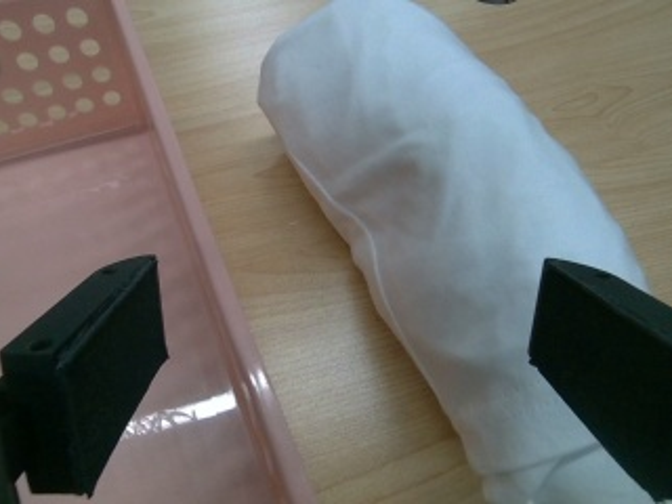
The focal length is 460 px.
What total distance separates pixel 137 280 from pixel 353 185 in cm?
12.9

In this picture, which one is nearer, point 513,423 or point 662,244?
point 513,423

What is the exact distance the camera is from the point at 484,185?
15.4cm

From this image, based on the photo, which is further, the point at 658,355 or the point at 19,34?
the point at 19,34

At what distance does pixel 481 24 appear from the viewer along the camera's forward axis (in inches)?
13.34

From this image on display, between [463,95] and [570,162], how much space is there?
45 mm

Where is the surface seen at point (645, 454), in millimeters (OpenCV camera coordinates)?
(47, 31, 72)

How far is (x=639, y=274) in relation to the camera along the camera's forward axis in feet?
0.474

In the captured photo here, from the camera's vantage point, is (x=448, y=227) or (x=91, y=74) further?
(x=91, y=74)

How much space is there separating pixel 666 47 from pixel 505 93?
249 millimetres

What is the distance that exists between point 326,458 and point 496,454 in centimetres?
7.1

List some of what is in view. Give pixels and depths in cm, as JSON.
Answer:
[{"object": "towel", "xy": [450, 221], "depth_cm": 15.7}]

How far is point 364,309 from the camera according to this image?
218 mm

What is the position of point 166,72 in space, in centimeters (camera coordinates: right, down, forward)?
(-11.2, -11.8, 29.3)

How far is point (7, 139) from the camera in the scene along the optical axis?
0.236m

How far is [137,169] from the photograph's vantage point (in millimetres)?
248

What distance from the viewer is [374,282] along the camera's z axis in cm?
19.5

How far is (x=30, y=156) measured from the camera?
0.810 ft
